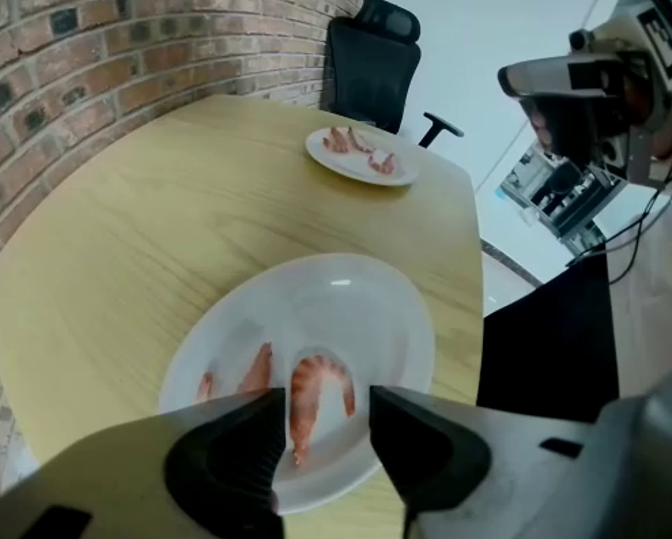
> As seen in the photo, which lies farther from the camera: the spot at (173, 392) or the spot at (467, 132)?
The spot at (467, 132).
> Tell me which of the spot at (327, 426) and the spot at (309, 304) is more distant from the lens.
The spot at (309, 304).
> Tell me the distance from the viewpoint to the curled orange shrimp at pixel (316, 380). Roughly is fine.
Around 11 cm.
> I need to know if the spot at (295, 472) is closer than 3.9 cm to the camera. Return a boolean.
False
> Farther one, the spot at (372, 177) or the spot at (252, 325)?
The spot at (372, 177).
